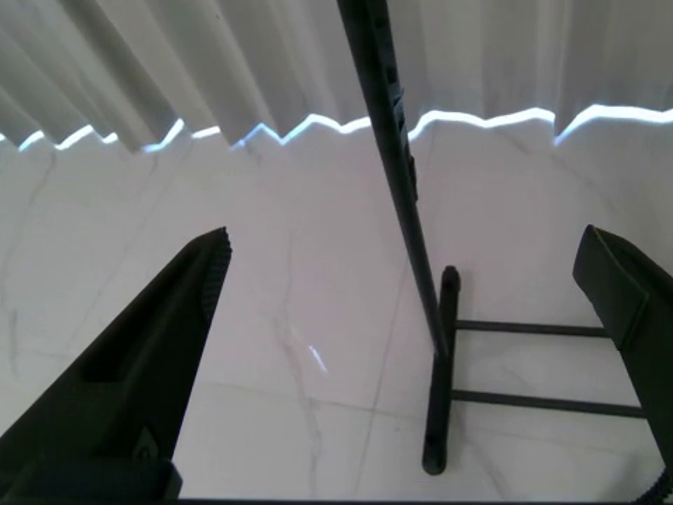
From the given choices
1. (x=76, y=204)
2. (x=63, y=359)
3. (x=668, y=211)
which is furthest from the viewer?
(x=76, y=204)

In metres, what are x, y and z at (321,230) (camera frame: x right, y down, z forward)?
(-0.035, -0.053, 1.138)

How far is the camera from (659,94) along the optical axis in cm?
105.5

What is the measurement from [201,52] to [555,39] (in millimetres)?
891

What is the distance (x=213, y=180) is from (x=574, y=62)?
0.991m

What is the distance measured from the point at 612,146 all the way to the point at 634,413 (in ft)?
2.077

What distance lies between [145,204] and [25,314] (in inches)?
16.43

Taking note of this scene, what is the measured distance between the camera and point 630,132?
3.447 ft

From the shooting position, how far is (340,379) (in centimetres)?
90.5

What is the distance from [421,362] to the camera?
878mm

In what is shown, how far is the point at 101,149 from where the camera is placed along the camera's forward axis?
62.43 inches

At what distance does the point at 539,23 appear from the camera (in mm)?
1012

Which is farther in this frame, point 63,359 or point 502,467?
point 63,359

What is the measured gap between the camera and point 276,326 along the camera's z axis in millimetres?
1014

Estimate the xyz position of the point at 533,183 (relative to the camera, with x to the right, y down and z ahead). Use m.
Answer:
(0.462, -0.163, 1.047)

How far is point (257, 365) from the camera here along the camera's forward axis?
972mm

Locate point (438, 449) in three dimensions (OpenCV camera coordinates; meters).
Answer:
(0.171, 0.331, 0.756)

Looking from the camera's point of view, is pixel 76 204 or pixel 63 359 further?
pixel 76 204

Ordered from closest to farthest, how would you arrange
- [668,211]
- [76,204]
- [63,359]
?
[668,211] < [63,359] < [76,204]

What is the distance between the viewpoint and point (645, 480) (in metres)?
0.671

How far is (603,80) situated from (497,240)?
515mm

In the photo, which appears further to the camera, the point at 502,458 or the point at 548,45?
the point at 548,45

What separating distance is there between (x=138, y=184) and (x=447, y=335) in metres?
1.053
